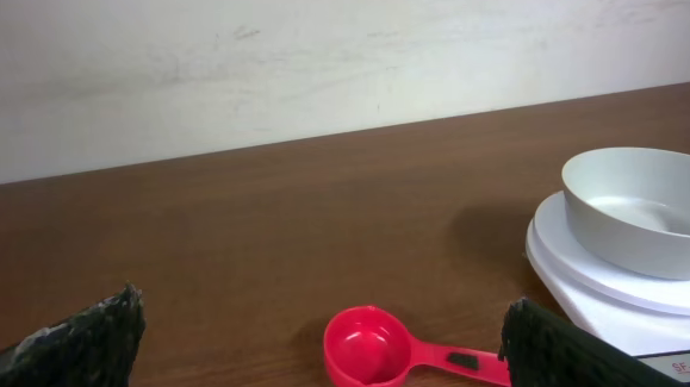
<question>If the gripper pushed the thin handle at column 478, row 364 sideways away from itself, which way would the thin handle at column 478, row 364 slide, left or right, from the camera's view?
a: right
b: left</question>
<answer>a</answer>
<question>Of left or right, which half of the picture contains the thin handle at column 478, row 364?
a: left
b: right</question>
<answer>b</answer>
